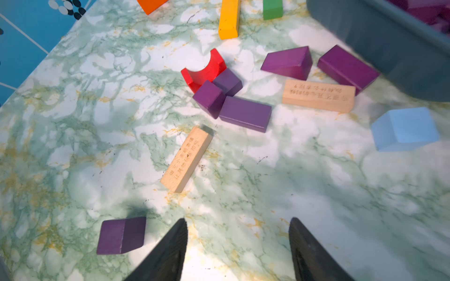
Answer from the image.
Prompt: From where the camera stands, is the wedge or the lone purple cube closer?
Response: the lone purple cube

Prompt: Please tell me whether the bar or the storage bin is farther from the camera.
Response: the bar

